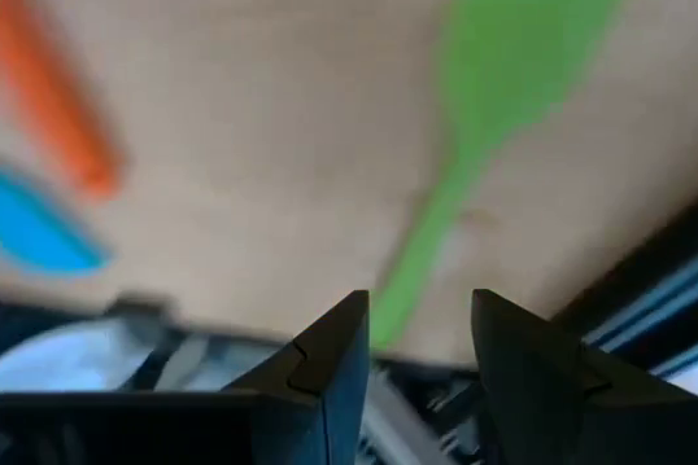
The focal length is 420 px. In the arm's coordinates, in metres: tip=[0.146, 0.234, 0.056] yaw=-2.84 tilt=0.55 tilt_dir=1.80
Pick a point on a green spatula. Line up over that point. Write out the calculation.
Green spatula: at (487, 128)
Where the gripper would land: (417, 160)
Offset right in the image ≈ 0.021 m
Offset up in the image ≈ 0.014 m
Image right, in the arm's axes = (cos(yaw), sin(yaw)) = (cos(-2.84), sin(-2.84)) = (-0.955, -0.297)
Image up, in the arm's axes = (-sin(yaw), cos(yaw)) = (0.297, -0.955)
Move = offset right · image right + offset up · image up = 0.021 · (-0.955, -0.297) + 0.014 · (0.297, -0.955) = (-0.016, -0.020) m
New position = tip + move = (0.146, 0.234) + (-0.016, -0.020) = (0.130, 0.214) m
Distance to move = √((-0.016)² + (-0.020)²) = 0.026 m
Lined up before moving (within 0.02 m)? 0.026 ≥ 0.02, so no
